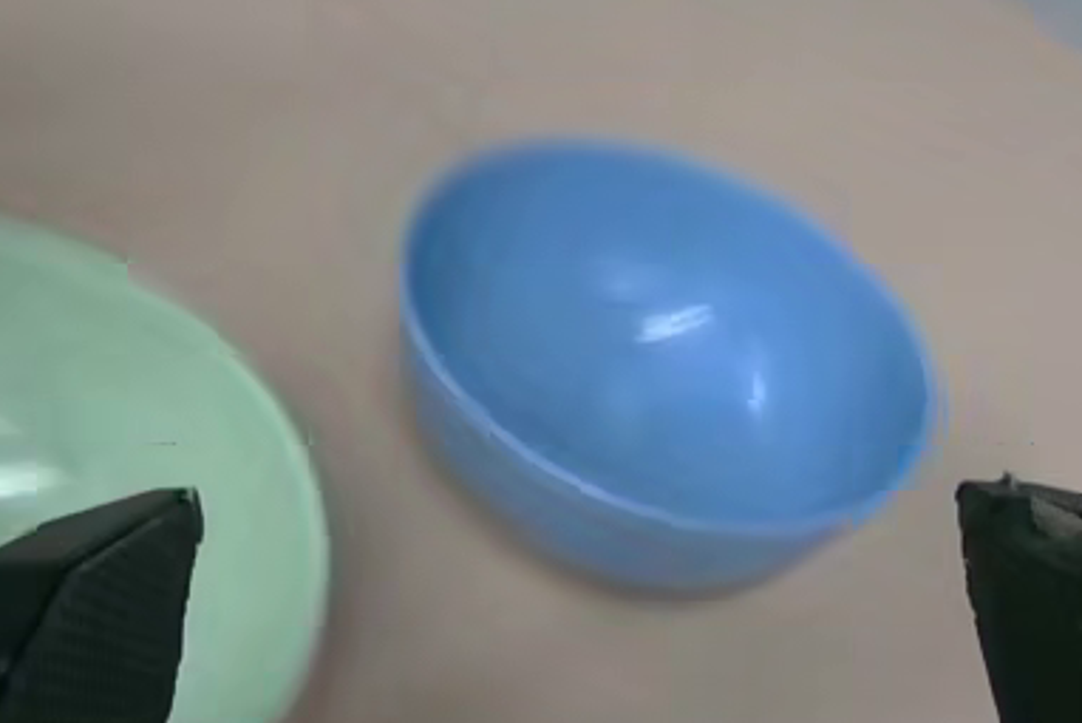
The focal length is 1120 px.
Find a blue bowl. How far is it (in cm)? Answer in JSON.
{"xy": [675, 358], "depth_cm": 32.0}
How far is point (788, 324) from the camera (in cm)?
32.4
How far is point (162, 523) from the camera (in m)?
0.092
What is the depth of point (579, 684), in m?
0.246
